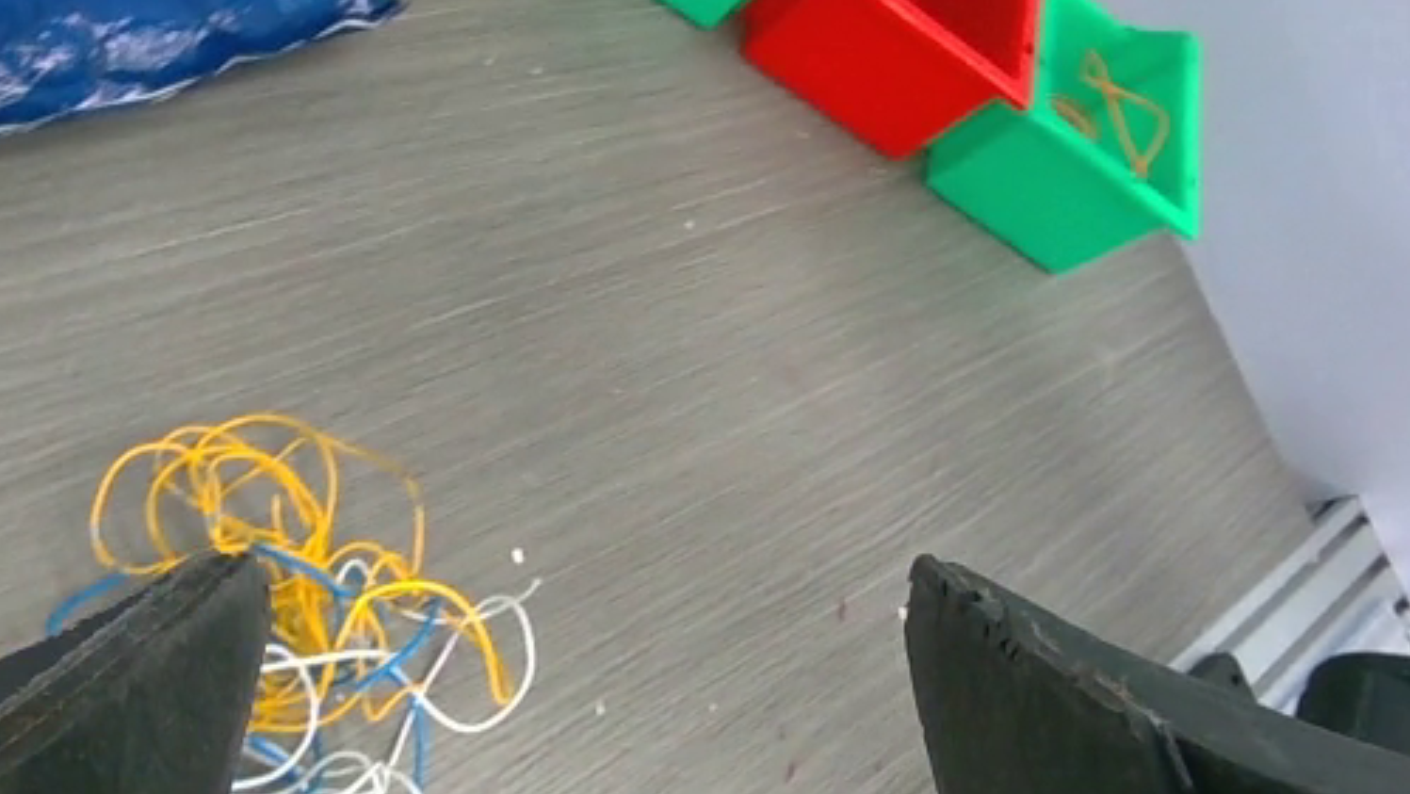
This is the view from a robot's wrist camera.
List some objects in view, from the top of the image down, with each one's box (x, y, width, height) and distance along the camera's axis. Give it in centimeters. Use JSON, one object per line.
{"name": "yellow string", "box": [1051, 48, 119, 133], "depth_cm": 64.3}
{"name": "yellow string", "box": [90, 413, 427, 322], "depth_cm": 35.4}

